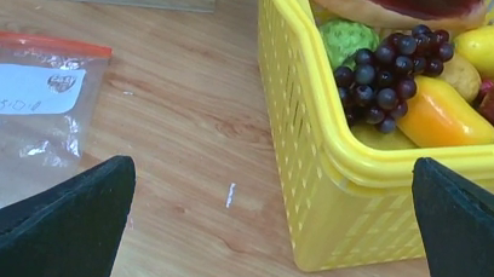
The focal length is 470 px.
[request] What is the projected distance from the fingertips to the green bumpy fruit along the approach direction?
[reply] Around 28.3 cm forward.
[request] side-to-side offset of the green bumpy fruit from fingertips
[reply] Close to 6.1 cm right.
